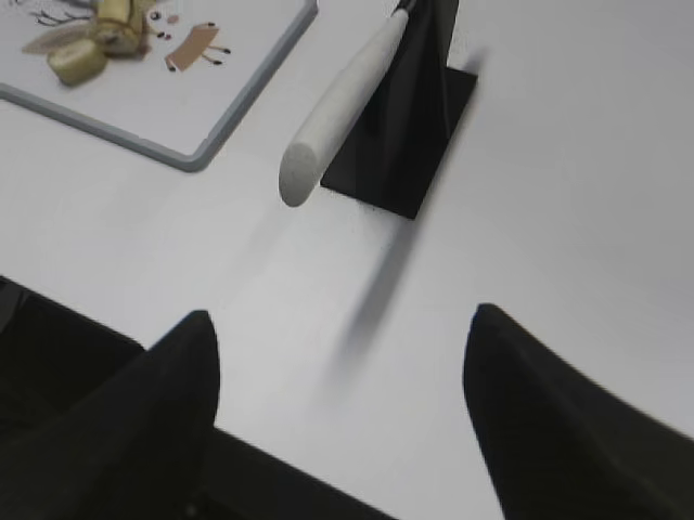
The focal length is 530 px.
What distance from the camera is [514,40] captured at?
483mm

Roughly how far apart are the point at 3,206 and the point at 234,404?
0.234m

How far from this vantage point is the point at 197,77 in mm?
453

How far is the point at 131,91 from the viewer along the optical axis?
0.445 metres

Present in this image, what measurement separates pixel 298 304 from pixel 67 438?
29.1cm

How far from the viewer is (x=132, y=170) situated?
0.413m

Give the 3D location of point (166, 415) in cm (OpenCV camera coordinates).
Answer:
(-3.0, 2.9, 8.9)

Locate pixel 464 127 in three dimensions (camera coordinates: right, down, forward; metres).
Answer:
(0.095, -0.092, 0.437)

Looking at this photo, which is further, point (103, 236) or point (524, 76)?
point (524, 76)

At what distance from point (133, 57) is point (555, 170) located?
0.365 meters

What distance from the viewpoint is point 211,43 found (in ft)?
1.548

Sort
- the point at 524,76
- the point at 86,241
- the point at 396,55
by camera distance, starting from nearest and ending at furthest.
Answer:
the point at 396,55, the point at 86,241, the point at 524,76

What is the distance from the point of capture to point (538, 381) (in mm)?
86

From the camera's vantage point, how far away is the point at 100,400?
82 millimetres

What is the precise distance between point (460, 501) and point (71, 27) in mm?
494

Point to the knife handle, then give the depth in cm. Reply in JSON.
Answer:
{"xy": [341, 102], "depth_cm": 25.8}

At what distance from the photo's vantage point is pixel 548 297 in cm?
36.7
